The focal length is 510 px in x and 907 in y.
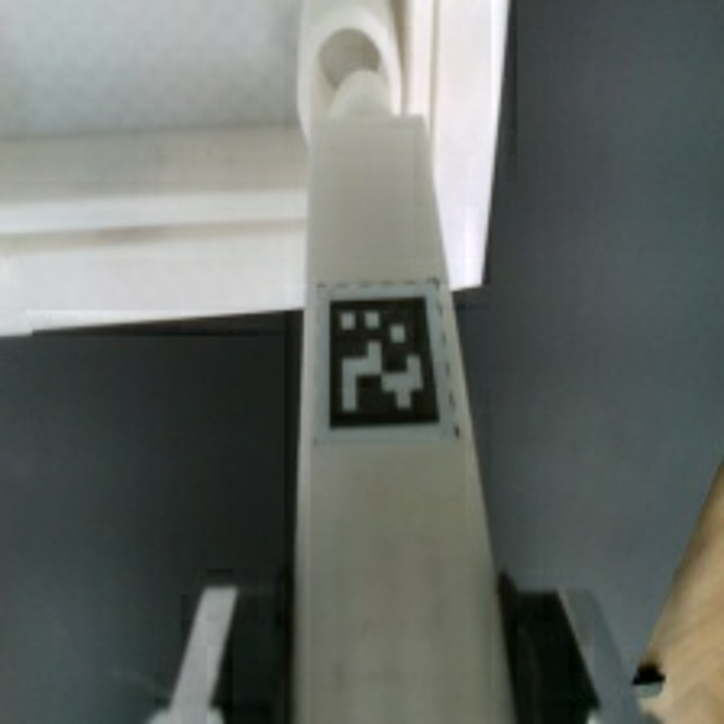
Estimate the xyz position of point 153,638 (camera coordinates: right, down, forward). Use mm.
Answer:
(-140, 104, 335)

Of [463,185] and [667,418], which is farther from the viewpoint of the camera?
[667,418]

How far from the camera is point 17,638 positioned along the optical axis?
12.97 inches

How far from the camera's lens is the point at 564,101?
0.643ft

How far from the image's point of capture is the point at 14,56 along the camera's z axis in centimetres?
17.9

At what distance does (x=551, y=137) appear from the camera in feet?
0.66

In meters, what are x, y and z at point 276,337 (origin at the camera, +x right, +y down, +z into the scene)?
(-0.042, -0.005, 0.236)

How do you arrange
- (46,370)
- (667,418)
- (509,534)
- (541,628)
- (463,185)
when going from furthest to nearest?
(509,534) > (667,418) > (46,370) > (463,185) > (541,628)

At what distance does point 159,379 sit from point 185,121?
0.274 ft

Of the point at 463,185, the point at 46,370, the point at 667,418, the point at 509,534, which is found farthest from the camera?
the point at 509,534

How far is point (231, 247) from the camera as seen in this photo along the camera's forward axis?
181 millimetres

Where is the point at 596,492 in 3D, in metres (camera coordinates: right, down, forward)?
(0.130, 0.044, 0.291)

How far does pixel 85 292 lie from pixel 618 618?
0.34 metres

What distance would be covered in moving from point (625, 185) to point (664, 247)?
30 millimetres

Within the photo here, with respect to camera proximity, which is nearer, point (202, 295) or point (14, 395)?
point (202, 295)

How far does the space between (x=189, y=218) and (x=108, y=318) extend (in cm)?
4.2

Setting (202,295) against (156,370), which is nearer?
(202,295)

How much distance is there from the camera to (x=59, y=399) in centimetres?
24.7

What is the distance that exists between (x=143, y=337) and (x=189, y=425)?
36 mm

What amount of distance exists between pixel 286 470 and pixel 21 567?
0.17 m

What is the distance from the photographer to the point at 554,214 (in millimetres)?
216

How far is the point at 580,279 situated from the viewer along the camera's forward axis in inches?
9.06

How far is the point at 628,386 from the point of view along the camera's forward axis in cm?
25.8
